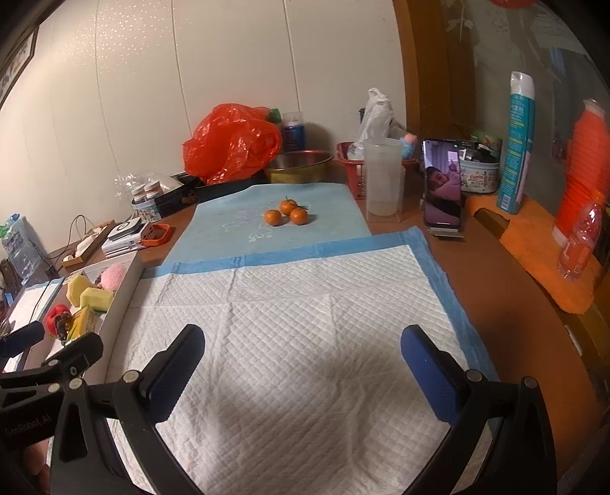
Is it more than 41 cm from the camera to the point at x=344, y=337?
no

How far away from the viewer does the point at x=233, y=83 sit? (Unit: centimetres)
60.3

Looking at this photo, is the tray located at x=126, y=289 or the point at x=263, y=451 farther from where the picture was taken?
tray located at x=126, y=289

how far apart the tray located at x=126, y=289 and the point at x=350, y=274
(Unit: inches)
14.6

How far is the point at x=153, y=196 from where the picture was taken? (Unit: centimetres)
56.4

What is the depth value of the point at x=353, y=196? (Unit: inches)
20.4

